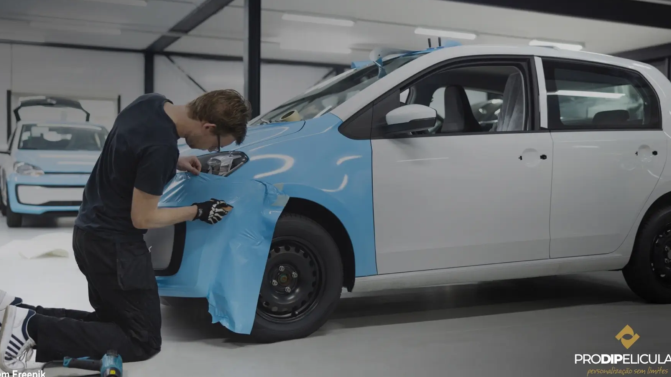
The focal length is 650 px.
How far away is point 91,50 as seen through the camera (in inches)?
622

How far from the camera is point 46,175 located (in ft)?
28.3

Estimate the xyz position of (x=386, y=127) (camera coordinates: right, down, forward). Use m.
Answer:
(0.26, -0.31, 3.29)

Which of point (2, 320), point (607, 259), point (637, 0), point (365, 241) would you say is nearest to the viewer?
point (2, 320)

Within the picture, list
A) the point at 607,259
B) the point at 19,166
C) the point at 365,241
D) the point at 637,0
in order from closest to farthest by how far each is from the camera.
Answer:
the point at 365,241, the point at 607,259, the point at 19,166, the point at 637,0

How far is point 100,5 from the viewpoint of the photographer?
37.5 ft

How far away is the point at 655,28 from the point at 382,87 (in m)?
12.0

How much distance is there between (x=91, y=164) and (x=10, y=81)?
7.73 meters

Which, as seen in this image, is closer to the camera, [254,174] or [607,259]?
[254,174]

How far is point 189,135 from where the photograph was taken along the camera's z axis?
279cm

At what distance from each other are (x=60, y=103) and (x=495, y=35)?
1001 centimetres

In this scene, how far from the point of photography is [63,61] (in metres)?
15.5

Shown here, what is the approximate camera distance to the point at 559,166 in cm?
368

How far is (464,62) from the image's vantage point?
3590 mm

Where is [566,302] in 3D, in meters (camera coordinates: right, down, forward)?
(1.49, 0.73, 4.24)

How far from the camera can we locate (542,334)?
133 inches

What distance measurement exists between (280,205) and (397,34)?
11.7 metres

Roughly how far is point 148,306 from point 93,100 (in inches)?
567

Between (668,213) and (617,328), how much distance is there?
3.21 ft

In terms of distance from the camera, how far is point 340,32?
44.9ft

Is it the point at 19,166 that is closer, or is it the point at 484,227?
the point at 484,227

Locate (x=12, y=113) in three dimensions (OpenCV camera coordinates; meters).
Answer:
(-7.47, -1.73, 15.02)

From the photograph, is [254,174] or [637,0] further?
[637,0]
